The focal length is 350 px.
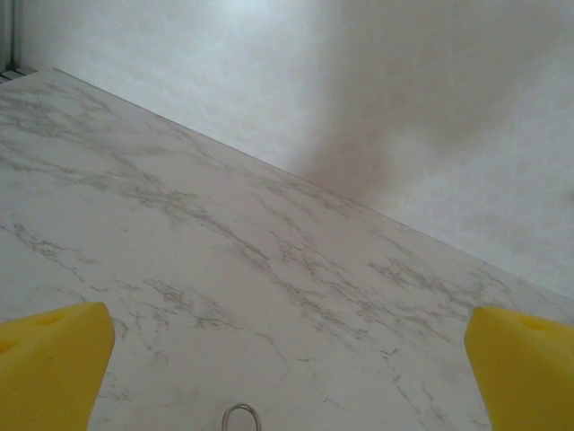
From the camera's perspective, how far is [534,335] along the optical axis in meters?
0.073

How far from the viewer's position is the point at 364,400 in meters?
0.328

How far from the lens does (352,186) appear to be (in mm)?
634

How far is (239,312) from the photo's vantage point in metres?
0.343

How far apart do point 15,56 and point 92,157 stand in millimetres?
273

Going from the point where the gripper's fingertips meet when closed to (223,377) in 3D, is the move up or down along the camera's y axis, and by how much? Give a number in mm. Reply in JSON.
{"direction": "down", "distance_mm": 104}

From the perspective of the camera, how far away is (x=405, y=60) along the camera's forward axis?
0.509 m

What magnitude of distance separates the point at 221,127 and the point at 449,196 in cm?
42.1

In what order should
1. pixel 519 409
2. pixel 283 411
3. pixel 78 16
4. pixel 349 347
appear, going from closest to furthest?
pixel 519 409 < pixel 283 411 < pixel 349 347 < pixel 78 16

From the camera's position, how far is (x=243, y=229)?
17.59 inches

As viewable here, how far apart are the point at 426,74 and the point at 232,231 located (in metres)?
0.366

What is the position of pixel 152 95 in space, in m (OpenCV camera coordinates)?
(-0.217, -0.191, 0.565)

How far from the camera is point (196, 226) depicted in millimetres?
411

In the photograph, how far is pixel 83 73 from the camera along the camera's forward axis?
55.3 centimetres

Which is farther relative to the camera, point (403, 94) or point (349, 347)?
point (403, 94)

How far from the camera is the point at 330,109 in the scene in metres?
0.559

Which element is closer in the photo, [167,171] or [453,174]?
[167,171]

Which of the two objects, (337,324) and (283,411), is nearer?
(283,411)

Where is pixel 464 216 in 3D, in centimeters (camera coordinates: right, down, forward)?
(33.4, 0.5, 65.5)

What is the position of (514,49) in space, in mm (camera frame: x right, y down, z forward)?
(323, -232, 491)

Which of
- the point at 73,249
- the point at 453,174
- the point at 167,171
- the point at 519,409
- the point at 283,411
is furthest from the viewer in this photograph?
the point at 453,174

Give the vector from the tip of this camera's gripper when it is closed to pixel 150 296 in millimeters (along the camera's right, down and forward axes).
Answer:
(-123, 44, 218)

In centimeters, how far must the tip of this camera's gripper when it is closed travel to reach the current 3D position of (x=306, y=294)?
31.8

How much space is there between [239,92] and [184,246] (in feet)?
0.947

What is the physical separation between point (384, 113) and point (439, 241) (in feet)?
0.937

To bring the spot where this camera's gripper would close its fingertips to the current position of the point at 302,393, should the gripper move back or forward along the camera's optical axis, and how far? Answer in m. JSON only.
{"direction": "forward", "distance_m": 0.210}
